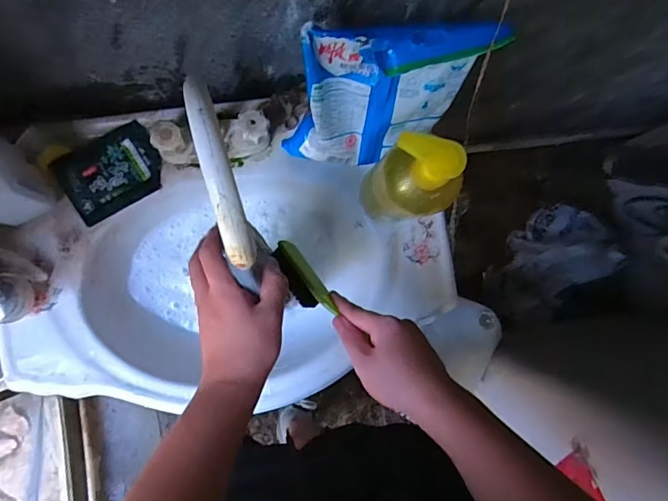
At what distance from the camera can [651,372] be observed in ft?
4.444

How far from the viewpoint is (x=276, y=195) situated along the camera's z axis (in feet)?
2.312

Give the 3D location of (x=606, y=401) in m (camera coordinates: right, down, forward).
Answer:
(0.827, 0.457, 1.440)

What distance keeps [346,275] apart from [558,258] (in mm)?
919

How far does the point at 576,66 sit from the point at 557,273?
78.2 centimetres

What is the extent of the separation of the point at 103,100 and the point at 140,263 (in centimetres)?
22.2

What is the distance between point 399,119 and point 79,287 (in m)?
0.451

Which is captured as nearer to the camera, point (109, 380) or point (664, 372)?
point (109, 380)

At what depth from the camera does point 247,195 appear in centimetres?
69.7

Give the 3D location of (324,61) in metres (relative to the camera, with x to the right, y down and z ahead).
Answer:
(-0.010, -0.200, 0.501)

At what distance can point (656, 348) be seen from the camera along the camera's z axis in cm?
133.4

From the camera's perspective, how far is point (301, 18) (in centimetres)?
48.2

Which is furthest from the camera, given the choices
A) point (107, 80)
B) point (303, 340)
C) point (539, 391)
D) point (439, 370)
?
point (539, 391)

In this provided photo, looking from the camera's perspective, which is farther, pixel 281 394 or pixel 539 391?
pixel 539 391

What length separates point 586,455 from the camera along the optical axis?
0.799 m

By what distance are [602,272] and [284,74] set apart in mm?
1159

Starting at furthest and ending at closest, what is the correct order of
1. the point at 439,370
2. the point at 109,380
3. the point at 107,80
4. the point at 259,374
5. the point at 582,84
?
the point at 582,84
the point at 109,380
the point at 107,80
the point at 439,370
the point at 259,374

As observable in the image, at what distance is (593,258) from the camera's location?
1.338m

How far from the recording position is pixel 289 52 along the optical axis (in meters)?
0.556

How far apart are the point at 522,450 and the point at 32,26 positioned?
0.581 meters

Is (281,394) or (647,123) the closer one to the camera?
(281,394)

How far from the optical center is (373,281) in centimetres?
66.8

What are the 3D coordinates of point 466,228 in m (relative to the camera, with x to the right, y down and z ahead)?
(0.385, -0.064, 1.382)
